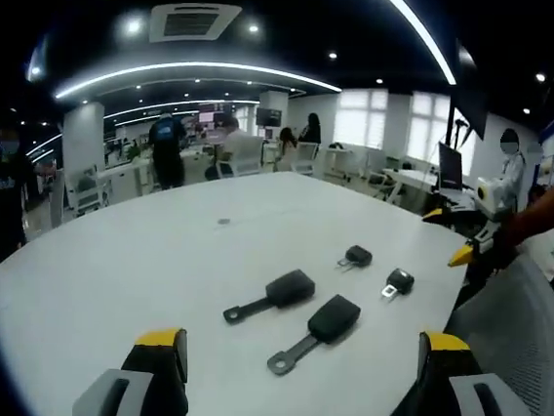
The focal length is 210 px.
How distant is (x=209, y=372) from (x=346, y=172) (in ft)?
15.551

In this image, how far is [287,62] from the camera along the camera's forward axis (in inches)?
158.06

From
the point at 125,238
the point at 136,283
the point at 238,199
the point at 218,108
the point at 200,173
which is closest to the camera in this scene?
the point at 136,283

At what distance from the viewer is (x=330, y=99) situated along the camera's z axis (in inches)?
208.62

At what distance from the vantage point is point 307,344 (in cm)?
23.5

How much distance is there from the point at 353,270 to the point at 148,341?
16.27 inches

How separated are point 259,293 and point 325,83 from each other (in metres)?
5.789

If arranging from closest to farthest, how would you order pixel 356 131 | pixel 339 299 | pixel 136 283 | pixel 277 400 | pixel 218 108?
1. pixel 277 400
2. pixel 339 299
3. pixel 136 283
4. pixel 218 108
5. pixel 356 131

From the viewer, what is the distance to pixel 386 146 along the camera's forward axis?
14.319ft

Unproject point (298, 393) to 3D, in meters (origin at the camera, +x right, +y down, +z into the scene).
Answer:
(0.019, 0.216, 0.169)

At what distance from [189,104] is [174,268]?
6632 millimetres

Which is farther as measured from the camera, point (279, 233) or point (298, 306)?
point (279, 233)

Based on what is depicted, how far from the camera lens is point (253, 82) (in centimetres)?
500.1

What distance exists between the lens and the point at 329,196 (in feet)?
3.010

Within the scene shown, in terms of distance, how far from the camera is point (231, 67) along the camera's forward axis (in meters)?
3.987

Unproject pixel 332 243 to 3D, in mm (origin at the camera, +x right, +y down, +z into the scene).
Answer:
(142, 91, 513)

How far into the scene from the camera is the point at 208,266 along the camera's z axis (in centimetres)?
40.6

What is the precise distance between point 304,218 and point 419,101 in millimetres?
4953

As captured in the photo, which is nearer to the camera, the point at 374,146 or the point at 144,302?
the point at 144,302

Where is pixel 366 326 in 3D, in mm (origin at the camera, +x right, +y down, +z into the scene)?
(138, 185, 263)

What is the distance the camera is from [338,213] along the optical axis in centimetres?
72.1

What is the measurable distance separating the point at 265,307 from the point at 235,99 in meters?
6.944

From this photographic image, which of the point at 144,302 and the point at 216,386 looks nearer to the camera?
the point at 216,386
